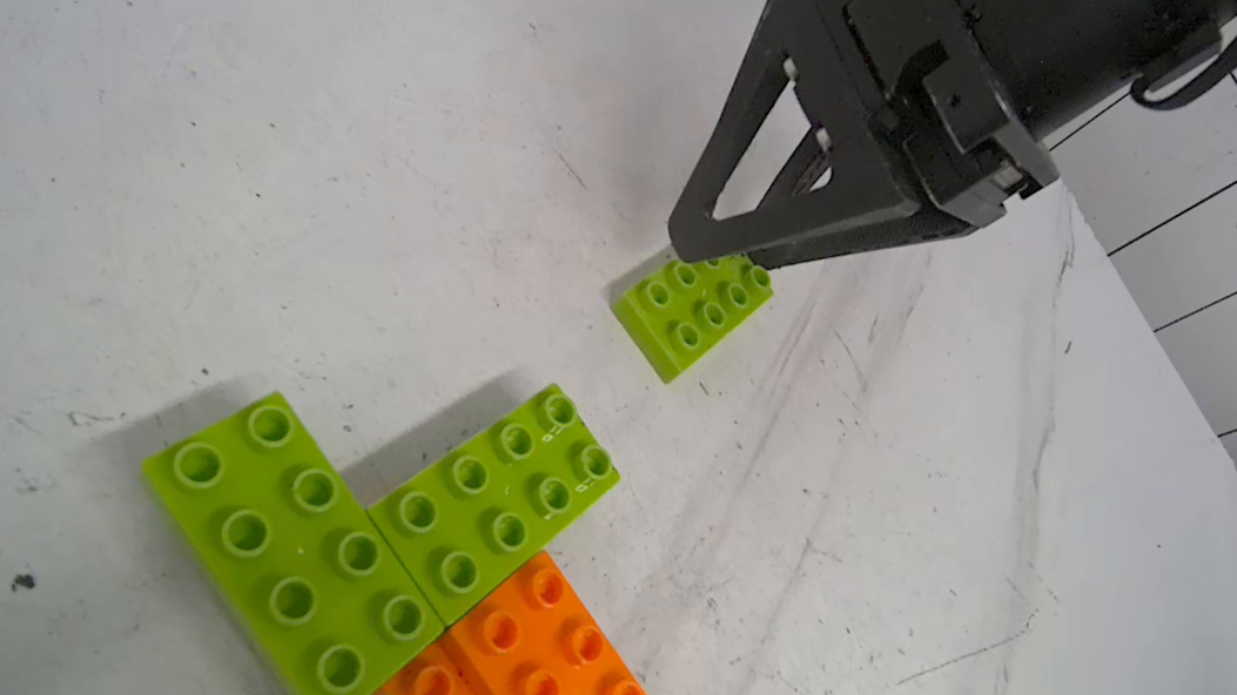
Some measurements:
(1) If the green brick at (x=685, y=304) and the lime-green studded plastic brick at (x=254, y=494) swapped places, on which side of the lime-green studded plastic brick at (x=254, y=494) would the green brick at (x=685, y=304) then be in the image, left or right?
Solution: left
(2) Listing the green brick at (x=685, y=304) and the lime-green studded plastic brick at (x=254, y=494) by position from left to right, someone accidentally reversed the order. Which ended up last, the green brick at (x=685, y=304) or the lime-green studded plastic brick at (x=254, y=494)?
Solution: the lime-green studded plastic brick
